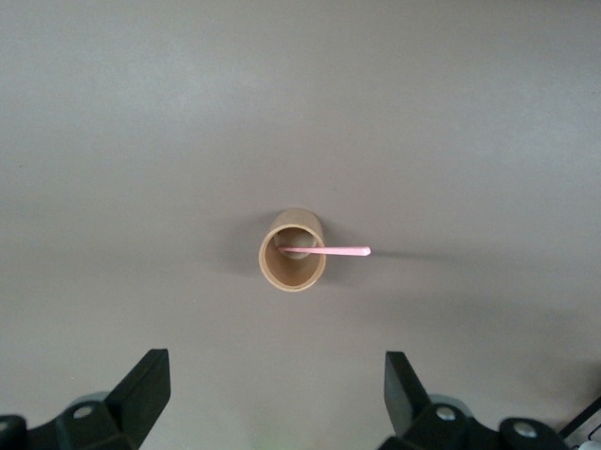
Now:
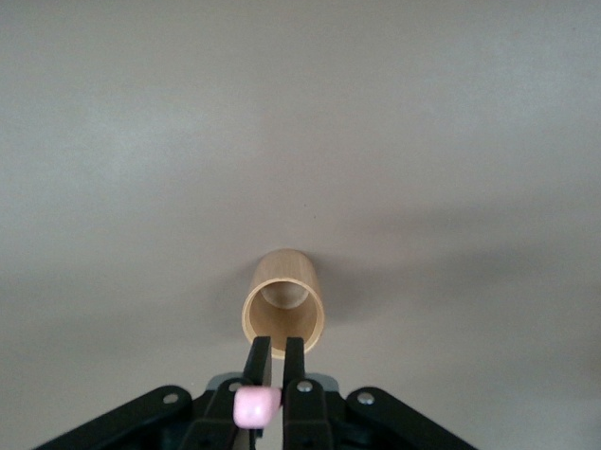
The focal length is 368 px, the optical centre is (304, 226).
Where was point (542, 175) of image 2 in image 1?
[532, 208]
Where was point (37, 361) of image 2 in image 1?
[72, 245]
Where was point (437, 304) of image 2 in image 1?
[414, 290]
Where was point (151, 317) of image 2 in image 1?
[176, 235]
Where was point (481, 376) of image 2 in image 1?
[433, 360]
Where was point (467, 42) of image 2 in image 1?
[503, 79]
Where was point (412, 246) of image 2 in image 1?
[408, 236]
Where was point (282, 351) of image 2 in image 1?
[282, 285]
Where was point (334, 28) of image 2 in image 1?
[396, 36]
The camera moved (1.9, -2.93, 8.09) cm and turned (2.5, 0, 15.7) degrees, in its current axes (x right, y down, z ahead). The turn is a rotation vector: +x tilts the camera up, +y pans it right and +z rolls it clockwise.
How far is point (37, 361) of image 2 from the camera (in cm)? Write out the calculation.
In image 1: (72, 245)
Lens distortion: small
Without the rotation = (72, 245) rotated by (-2.5, 0, -15.7) degrees = (86, 324)
Disparity in x = 86 - 37 = 49 px
Pixels from centre = 86 - 304 = -218 px
Depth = (focal length * move right - pixels from centre * move ahead) / disparity = (368 * 1.9 - (-218) * 8.09) / 49 = (699.2 - (-1763.62)) / 49 = 2462.82 / 49 = 50.3 cm
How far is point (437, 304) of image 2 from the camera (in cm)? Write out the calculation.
In image 1: (414, 290)
Lens distortion: small
Without the rotation = (414, 290) rotated by (-2.5, 0, -15.7) degrees = (430, 274)
Disparity in y = 274 - 304 = -30 px
Pixels from centre = 274 - 226 = 48 px
Depth = (focal length * move down - pixels from centre * move ahead) / disparity = (368 * (-2.93) - 48 * 8.09) / (-30) = (-1078.24 - 388.32) / (-30) = -1466.56 / (-30) = 48.9 cm
